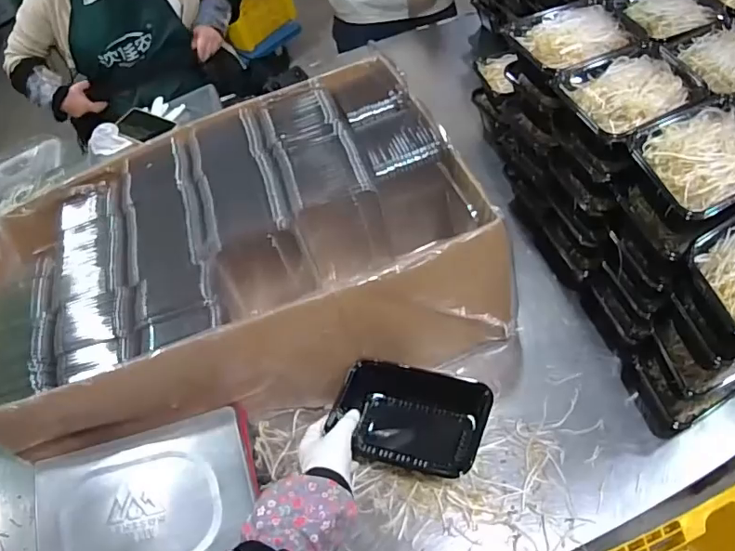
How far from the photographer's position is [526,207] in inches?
34.04

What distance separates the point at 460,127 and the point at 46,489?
95.0 cm

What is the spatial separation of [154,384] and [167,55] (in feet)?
2.770

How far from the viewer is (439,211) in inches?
32.53

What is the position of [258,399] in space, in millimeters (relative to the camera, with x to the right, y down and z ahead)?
(-140, 165, 737)

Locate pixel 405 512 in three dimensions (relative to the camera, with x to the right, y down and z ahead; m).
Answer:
(0.056, 0.289, 0.658)

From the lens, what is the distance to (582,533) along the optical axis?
0.609 meters

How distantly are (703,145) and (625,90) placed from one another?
0.117 metres

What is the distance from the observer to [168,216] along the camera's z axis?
0.778 metres

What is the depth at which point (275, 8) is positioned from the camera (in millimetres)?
2761

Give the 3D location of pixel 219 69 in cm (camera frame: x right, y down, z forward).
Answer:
(-34.4, -49.3, 127.4)

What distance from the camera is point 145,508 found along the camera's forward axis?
60.4 cm

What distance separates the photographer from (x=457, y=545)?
626 millimetres

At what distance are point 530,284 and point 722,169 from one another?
387 millimetres

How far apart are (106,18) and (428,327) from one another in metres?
0.975

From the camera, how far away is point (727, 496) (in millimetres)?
530

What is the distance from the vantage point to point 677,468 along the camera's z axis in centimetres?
62.7
